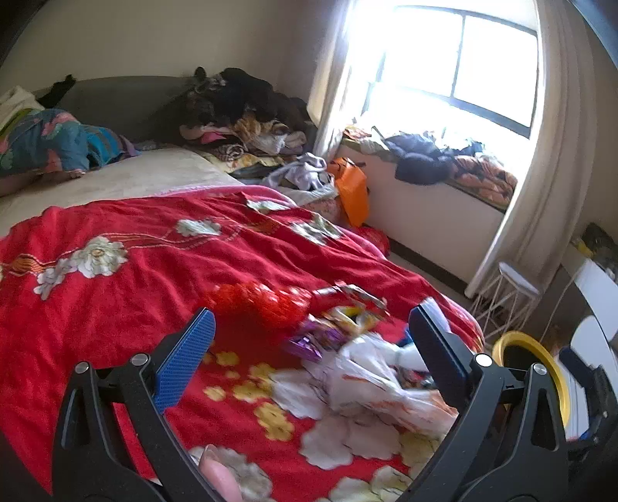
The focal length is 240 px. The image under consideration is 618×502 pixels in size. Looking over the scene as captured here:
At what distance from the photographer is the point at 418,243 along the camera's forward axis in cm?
162.0

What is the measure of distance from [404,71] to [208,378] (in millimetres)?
2835

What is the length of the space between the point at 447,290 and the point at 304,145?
158.0 cm

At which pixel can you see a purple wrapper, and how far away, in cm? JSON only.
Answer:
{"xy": [309, 344], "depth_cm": 25.3}

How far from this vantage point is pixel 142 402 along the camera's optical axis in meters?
0.042

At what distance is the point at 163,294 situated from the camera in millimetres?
294

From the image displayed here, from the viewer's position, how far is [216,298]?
11.03 inches

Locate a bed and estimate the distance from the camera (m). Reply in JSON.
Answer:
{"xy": [116, 185], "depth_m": 0.711}

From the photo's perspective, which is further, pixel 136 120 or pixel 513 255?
pixel 136 120

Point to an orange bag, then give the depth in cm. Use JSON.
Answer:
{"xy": [352, 189], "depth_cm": 155.7}

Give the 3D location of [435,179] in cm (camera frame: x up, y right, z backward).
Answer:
(44.0, 84.0, -138.0)

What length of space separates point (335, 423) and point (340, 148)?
2.013 metres

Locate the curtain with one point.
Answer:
(541, 155)

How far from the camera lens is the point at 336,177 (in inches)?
63.27

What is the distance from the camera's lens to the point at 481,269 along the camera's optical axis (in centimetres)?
109.4

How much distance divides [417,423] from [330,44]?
90.48 inches

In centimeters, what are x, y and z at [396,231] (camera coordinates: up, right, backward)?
(10.7, 66.8, -172.6)

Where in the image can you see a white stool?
[514,286]

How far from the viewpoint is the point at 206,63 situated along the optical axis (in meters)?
1.619

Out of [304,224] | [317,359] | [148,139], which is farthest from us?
[148,139]

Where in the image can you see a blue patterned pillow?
(50,143)

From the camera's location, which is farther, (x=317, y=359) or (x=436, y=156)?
(x=436, y=156)

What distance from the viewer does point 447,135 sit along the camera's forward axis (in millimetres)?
1812
